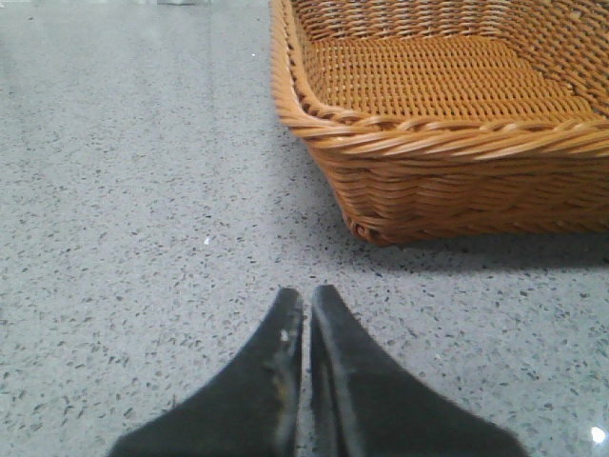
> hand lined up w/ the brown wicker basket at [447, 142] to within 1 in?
no
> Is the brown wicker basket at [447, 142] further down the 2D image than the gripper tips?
No.
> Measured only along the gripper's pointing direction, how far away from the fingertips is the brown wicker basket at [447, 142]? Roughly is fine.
Ignoring sideways offset, the brown wicker basket at [447, 142] is ahead of the fingertips along the approach axis by 2 in.
